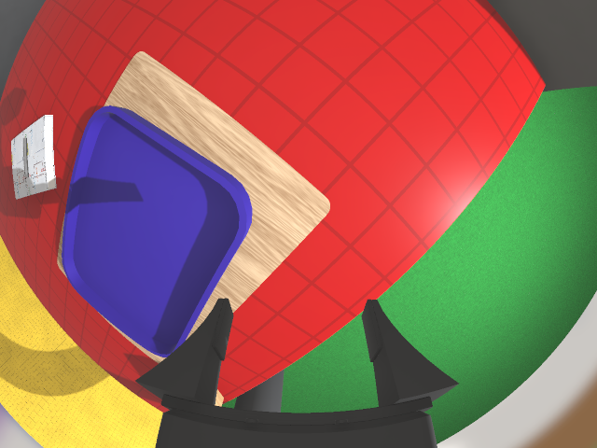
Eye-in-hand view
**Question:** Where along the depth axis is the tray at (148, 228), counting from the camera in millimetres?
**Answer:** 236 mm

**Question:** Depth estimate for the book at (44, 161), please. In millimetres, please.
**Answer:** 197 mm

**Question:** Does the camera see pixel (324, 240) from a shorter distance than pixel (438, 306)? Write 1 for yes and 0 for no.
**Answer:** 1

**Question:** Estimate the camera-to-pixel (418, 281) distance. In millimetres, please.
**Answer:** 1240 mm

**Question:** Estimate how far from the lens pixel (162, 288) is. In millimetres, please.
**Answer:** 259 mm

